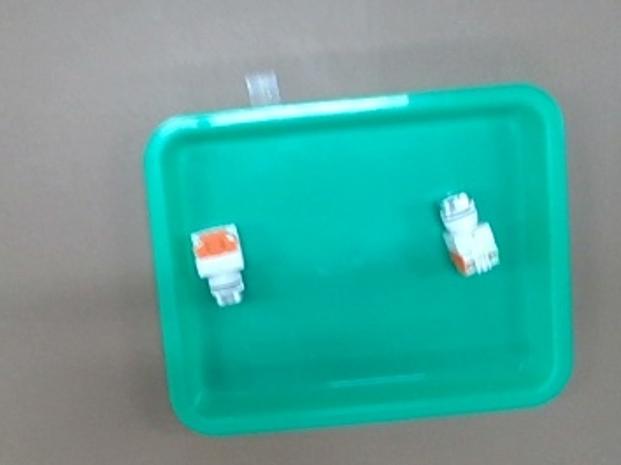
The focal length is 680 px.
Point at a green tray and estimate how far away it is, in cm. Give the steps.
Position in the image: (355, 327)
Edges: (156, 279), (567, 242)
Apparent span = √((567 - 156)² + (279 - 242)²) = 413 px
True span ≈ 33.5 cm
Depth = focal length · true span / apparent span = 680 · 33.5 / 413 = 55.2 cm
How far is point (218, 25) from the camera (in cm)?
54.8
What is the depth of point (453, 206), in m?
0.555
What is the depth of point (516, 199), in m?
0.566
